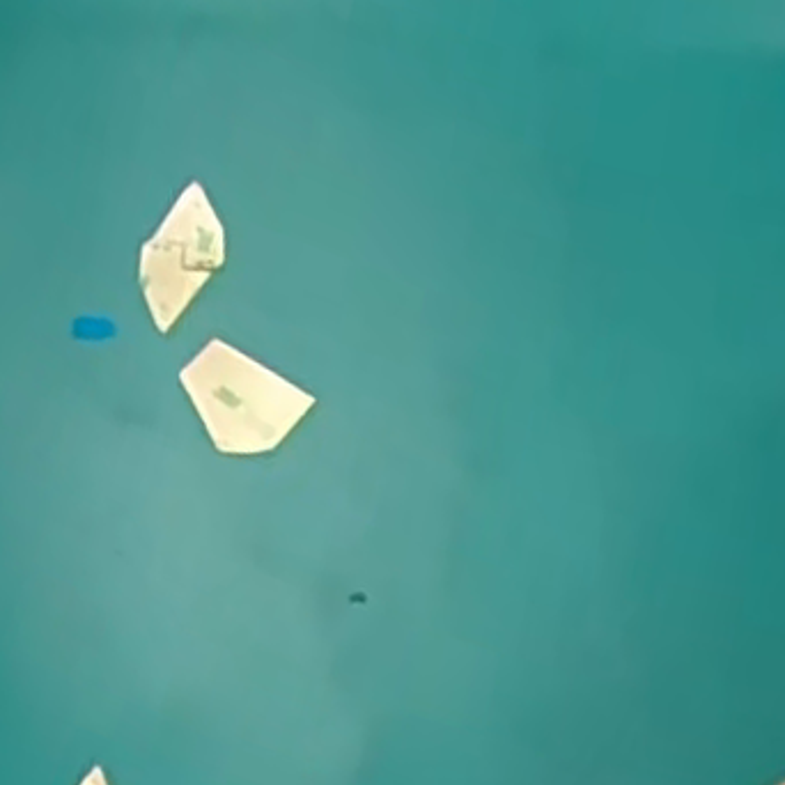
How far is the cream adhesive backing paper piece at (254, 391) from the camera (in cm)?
35.3
